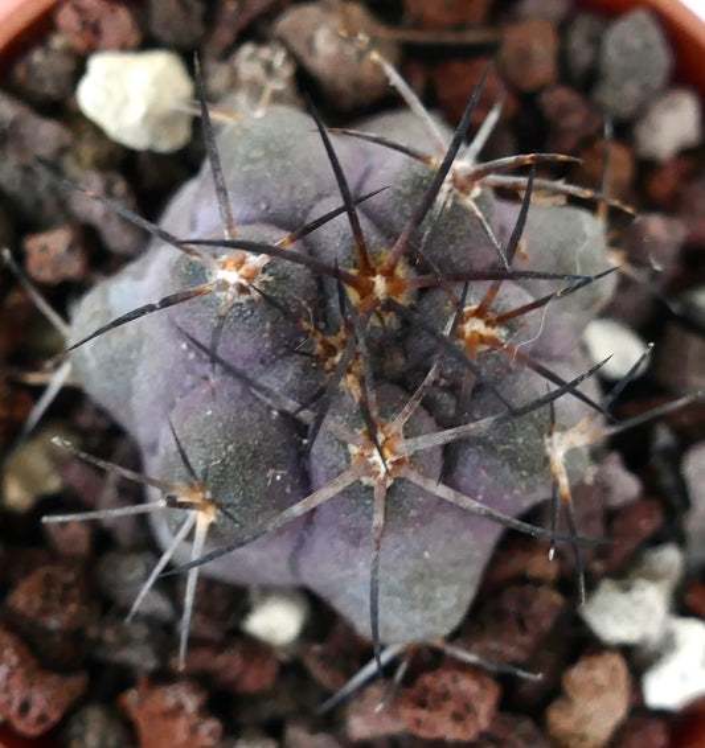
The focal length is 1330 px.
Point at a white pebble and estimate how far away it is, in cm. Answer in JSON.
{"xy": [138, 98], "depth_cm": 11.6}
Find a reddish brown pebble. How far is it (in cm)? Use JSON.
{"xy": [53, 611], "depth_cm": 11.2}
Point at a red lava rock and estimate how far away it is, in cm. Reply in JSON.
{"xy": [233, 665], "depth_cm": 11.5}
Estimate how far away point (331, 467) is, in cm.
9.3
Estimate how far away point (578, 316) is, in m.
0.107
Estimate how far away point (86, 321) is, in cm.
11.0
